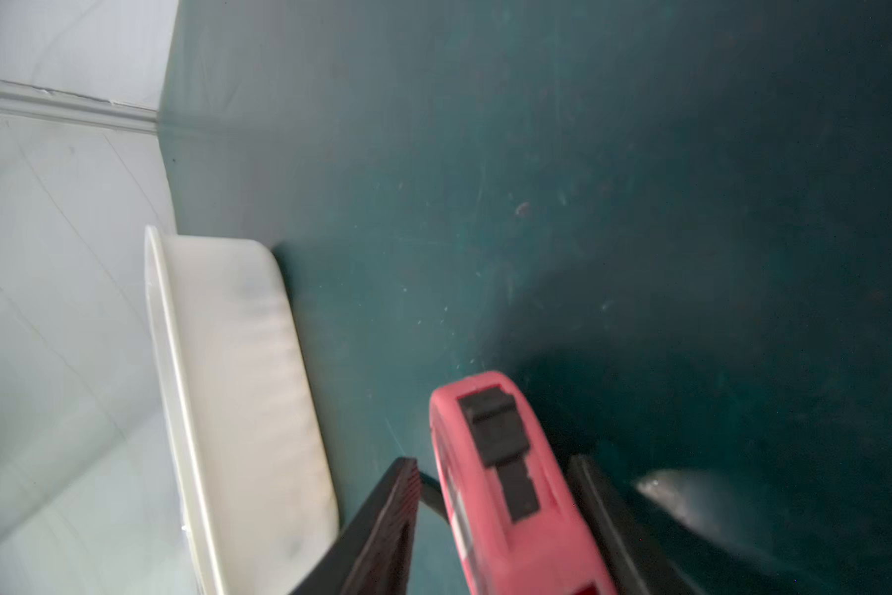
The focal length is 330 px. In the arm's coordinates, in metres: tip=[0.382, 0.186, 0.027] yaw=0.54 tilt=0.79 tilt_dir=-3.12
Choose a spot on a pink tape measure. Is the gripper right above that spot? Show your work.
Pink tape measure: at (507, 484)
Where the gripper would land: (536, 455)
Offset right in the picture ~ 0.016 m, ignoring height (the point only appears left of the landing spot because of the viewpoint)
Offset up in the picture ~ 0.016 m, ignoring height (the point only appears below the landing spot because of the viewpoint)
Picture right, in the arm's axes = (cos(yaw), sin(yaw)) = (cos(0.54), sin(0.54)) = (0.858, 0.514)
Picture up, in the arm's axes = (-sin(yaw), cos(yaw)) = (-0.514, 0.858)
Move = offset right * picture right + offset up * picture up = 0.016 * (0.858, 0.514) + 0.016 * (-0.514, 0.858) = (0.006, 0.022) m
New position = tip + move = (0.382, 0.186) + (0.006, 0.022) = (0.388, 0.208) m
Length of the move = sqrt(0.006**2 + 0.022**2) = 0.023 m
Lined up (within 0.02 m)? 0.023 >= 0.02, so no
